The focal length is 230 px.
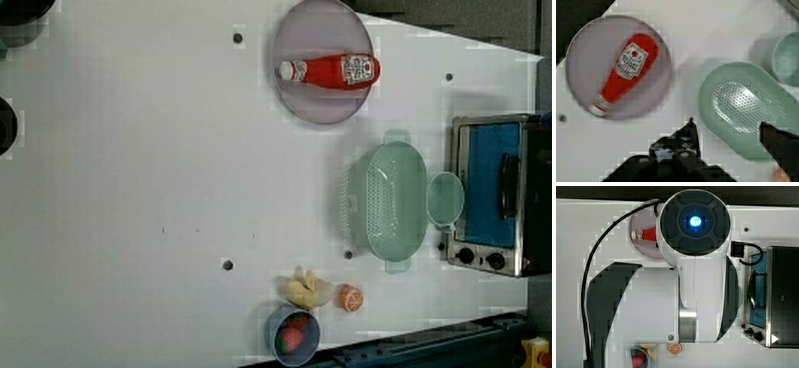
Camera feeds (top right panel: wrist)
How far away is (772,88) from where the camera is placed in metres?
0.52

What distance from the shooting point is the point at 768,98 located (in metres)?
0.53

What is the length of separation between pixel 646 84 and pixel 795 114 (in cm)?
35.1

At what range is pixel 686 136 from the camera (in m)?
0.13

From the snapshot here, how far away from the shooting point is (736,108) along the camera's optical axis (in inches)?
21.43

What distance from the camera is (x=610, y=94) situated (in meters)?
0.55

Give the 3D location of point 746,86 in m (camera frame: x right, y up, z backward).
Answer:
(0.159, 0.011, -0.537)

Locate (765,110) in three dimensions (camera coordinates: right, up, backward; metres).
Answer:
(0.204, -0.047, -0.541)

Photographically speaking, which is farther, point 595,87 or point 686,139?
point 595,87

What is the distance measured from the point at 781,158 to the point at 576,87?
509 millimetres

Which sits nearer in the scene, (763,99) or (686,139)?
(686,139)

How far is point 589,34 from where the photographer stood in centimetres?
55.3

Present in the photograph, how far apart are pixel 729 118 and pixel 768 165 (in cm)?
16.6

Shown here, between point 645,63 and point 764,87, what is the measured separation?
0.28 meters

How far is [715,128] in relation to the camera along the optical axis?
546 mm

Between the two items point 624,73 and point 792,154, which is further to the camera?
point 624,73

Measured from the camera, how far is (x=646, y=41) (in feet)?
1.81

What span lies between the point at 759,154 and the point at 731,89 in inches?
6.21

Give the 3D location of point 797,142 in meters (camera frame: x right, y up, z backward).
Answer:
(0.066, -0.029, -0.128)

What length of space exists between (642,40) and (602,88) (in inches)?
5.75

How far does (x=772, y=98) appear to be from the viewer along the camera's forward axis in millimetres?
532
